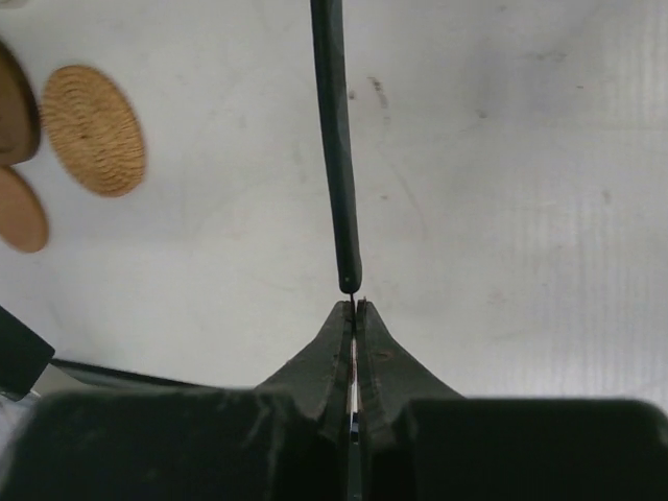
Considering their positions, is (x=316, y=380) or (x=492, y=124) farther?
(x=492, y=124)

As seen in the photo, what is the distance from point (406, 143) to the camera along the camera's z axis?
24.7 cm

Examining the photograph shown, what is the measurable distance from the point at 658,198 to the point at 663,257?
31 millimetres

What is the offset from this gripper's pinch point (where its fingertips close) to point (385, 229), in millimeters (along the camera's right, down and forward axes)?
(25, -32, 126)

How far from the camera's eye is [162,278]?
388 millimetres

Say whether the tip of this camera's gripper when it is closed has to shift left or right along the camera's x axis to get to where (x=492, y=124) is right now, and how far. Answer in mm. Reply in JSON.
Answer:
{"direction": "right", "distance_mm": 73}

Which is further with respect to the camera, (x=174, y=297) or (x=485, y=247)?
(x=174, y=297)

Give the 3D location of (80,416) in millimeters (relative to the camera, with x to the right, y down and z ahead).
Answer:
(-18, 12, 33)

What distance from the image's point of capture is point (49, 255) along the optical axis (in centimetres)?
45.0

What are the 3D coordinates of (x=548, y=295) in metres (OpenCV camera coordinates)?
(0.121, 0.026, 0.246)

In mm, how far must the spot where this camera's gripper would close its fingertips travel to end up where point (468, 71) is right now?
141

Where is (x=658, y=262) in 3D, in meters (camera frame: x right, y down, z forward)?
(0.161, 0.006, 0.214)

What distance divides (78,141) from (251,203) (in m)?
0.155

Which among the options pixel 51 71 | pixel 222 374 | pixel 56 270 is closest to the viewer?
pixel 51 71

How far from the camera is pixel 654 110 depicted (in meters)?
0.190

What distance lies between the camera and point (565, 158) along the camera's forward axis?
21.4 cm

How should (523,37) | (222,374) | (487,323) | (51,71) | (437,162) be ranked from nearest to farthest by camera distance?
(523,37), (437,162), (487,323), (51,71), (222,374)

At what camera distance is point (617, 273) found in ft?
0.736

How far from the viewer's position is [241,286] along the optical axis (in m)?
0.351

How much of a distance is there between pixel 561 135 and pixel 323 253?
6.27 inches

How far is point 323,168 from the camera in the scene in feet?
0.909

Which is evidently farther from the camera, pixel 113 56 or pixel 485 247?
pixel 113 56

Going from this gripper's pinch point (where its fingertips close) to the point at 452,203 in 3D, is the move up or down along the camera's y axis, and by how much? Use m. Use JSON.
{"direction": "up", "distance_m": 0.046}

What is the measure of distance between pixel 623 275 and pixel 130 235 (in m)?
0.357

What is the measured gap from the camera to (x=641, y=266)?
218 millimetres

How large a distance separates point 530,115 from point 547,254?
0.243ft

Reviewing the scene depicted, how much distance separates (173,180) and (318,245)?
0.401 feet
